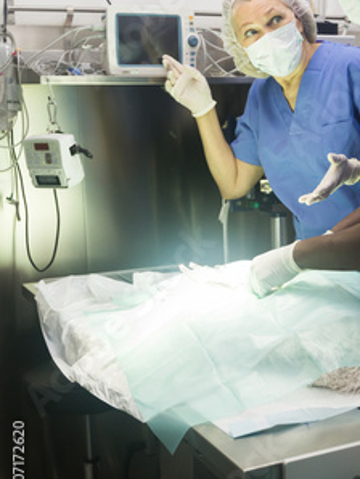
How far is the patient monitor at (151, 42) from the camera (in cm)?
252.0
